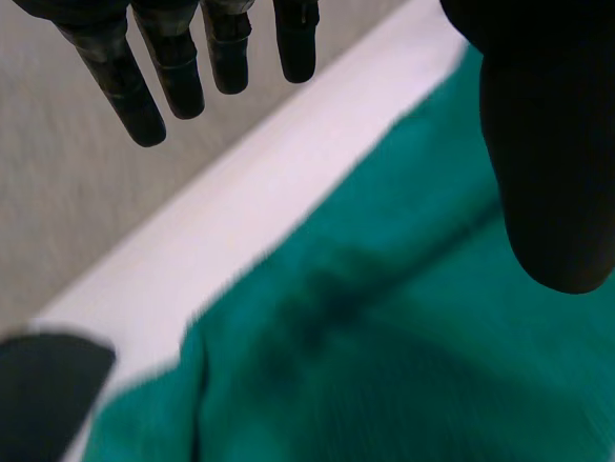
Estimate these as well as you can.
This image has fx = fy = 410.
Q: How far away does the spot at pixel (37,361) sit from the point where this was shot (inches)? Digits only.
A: 12.4
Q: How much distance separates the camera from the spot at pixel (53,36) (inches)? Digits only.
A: 20.8
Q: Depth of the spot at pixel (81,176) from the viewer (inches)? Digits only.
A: 23.7
